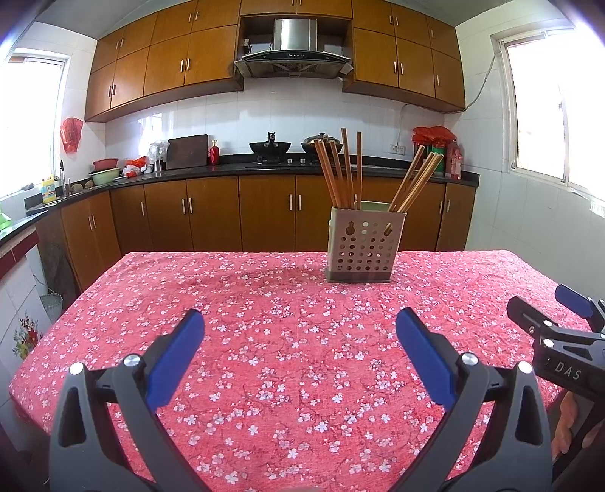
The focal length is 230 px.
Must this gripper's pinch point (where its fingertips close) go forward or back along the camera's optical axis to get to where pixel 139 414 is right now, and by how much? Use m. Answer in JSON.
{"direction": "back", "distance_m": 0.089}

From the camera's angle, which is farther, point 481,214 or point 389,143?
point 389,143

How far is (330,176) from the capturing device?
1.107 feet

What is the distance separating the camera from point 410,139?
1.952 metres

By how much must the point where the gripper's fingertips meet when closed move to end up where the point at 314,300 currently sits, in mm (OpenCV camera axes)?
(21, 54, 250)

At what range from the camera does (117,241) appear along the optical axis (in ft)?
5.051

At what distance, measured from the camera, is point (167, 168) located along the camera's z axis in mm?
1831

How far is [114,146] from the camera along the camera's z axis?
5.720ft

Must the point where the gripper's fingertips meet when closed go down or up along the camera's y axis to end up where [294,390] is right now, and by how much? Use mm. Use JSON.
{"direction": "down", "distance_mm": 121}

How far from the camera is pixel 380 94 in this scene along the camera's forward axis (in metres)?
1.678

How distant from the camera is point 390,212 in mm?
380

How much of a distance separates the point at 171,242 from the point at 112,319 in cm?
150.0

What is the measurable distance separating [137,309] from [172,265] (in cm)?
16.9

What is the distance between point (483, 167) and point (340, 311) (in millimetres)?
2016

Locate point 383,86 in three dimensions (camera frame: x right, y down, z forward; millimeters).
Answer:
(671, -1307, 1479)

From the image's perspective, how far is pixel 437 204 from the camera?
1.614 metres

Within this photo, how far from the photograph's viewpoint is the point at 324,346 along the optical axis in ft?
0.929

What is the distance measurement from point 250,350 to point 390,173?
1.571 metres

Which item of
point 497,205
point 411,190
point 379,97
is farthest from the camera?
point 379,97

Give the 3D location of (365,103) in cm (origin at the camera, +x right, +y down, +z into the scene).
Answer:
(59.9, -133.7, 181.4)

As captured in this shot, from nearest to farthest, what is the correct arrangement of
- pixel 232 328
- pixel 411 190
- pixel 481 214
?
pixel 232 328, pixel 411 190, pixel 481 214

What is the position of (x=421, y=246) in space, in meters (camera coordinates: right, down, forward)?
(0.993, -0.009, 1.749)

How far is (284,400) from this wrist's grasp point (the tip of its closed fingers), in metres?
0.148

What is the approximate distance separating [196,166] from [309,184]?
1082 mm

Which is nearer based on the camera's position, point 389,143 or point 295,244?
point 295,244

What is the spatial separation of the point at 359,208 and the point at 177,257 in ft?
1.398

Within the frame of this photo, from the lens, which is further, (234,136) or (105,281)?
(234,136)
